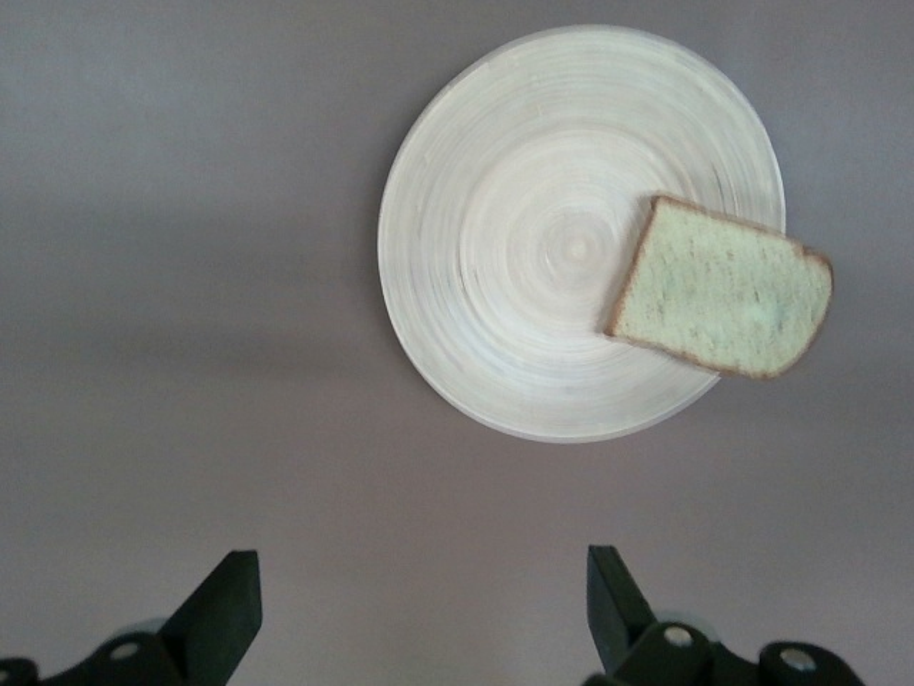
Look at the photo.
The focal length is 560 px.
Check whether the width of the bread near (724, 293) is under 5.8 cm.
no
